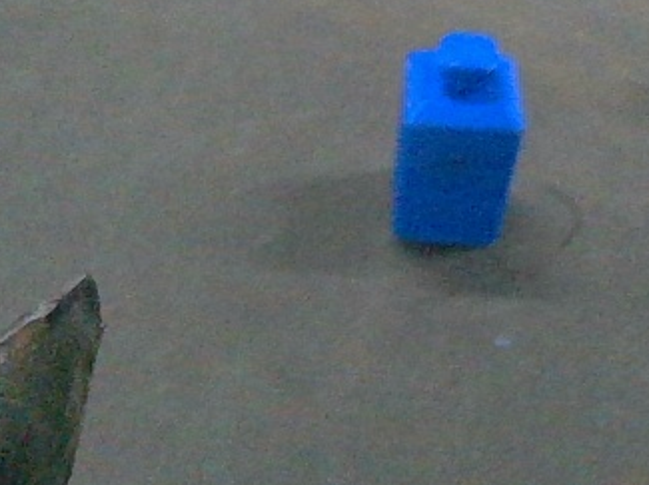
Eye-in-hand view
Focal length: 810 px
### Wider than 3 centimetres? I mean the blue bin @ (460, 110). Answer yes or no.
yes

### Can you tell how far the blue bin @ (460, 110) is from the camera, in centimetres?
31

